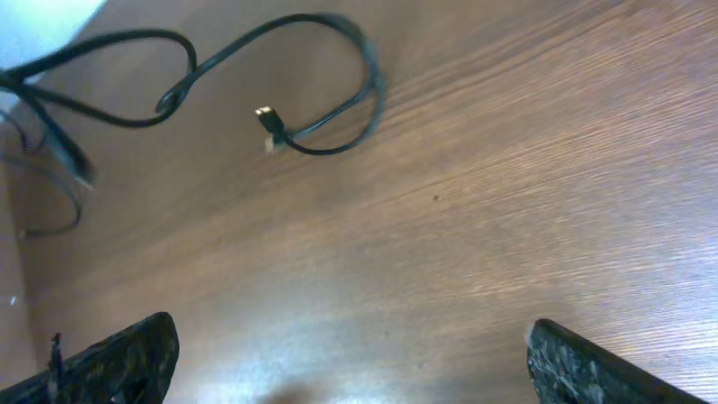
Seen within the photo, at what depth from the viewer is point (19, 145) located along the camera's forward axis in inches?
31.86

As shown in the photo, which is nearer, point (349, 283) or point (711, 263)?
point (711, 263)

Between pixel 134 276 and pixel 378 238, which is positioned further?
pixel 134 276

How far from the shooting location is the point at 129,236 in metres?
0.598

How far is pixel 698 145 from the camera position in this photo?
0.251m

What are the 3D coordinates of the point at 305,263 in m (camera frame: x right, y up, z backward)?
(-0.058, -0.072, -0.419)

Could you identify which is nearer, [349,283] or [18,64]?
[349,283]

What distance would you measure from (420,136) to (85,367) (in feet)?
1.048

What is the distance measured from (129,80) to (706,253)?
743mm

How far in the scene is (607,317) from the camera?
27.8 cm

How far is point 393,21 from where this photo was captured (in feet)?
1.189

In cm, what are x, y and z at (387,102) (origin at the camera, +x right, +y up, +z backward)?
(3.2, 9.8, -36.6)

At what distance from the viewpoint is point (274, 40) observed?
439 millimetres

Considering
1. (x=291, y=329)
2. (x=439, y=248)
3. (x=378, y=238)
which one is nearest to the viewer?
(x=439, y=248)

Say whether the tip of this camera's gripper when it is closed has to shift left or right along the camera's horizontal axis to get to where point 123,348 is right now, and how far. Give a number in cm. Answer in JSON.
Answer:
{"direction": "left", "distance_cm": 4.7}

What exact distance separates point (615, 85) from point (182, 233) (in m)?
0.535

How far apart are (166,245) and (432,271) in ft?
1.352

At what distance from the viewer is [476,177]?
0.325 meters

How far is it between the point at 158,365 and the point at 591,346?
97mm

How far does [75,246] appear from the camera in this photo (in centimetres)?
69.1

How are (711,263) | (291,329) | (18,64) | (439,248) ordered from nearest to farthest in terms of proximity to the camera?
(711,263), (439,248), (291,329), (18,64)

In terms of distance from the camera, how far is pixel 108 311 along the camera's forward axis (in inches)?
24.98

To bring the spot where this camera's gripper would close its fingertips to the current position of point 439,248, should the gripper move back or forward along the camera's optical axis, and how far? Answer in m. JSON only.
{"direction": "forward", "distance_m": 0.247}

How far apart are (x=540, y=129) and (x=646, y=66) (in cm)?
8.1

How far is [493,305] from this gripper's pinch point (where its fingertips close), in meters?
0.261

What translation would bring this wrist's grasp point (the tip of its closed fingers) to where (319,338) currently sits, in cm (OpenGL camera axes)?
(-4.1, -12.1, -31.7)

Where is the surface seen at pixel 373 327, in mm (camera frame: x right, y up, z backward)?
(18, -131, -378)
